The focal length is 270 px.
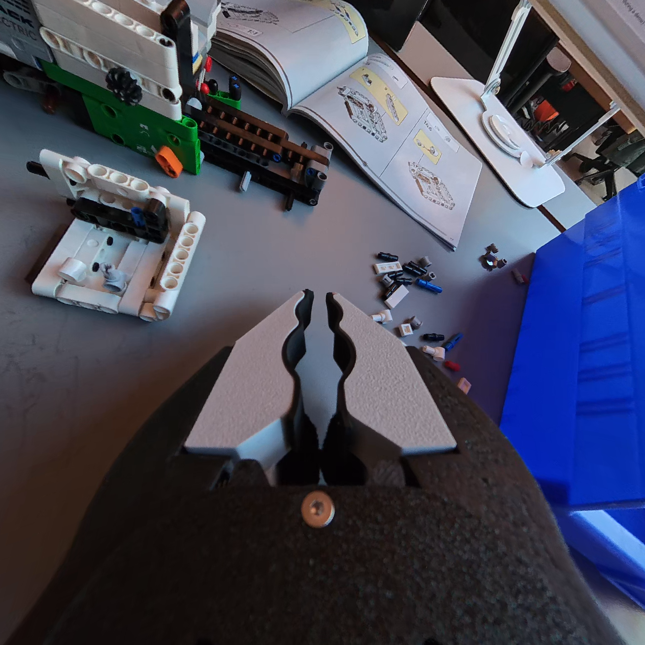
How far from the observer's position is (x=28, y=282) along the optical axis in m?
0.121

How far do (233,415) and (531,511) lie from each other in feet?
0.222

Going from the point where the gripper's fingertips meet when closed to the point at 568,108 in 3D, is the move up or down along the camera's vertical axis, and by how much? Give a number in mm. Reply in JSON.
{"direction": "up", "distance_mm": 948}

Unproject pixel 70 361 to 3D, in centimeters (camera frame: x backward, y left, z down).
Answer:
(-11.7, 10.9, 1.7)

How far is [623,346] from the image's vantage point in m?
0.153

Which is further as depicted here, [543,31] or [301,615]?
[543,31]

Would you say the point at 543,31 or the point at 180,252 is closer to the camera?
the point at 180,252

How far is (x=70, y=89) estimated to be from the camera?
139mm

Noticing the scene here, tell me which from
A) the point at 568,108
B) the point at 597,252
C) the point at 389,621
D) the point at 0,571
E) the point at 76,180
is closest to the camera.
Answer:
the point at 389,621

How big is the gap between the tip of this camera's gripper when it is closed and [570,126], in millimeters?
1836

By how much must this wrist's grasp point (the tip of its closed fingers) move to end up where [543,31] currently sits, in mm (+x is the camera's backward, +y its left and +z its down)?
(-690, -688, -890)

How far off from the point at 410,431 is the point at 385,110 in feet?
1.043

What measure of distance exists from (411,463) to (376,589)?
2.5cm

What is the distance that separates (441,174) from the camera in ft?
0.954

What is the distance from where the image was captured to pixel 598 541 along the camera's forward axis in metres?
0.130

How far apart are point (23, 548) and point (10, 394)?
5.5cm

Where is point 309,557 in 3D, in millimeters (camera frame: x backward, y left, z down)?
(-44, 2, 38)

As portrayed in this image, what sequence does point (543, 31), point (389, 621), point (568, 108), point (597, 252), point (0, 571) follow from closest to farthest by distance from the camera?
point (389, 621), point (0, 571), point (597, 252), point (543, 31), point (568, 108)

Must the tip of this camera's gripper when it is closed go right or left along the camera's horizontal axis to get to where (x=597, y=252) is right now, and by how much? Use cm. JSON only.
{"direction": "right", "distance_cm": 22.5}

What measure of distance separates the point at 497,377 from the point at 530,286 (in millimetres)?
125

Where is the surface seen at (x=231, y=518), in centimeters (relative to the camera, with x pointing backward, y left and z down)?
(-4.8, 1.6, 3.5)

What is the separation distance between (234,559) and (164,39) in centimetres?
18.7

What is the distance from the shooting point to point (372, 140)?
24.9cm

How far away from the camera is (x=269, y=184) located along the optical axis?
0.192 metres

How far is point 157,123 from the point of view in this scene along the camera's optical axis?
5.79 inches

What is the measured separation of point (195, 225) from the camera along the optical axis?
0.136 m

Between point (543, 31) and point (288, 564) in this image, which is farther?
point (543, 31)
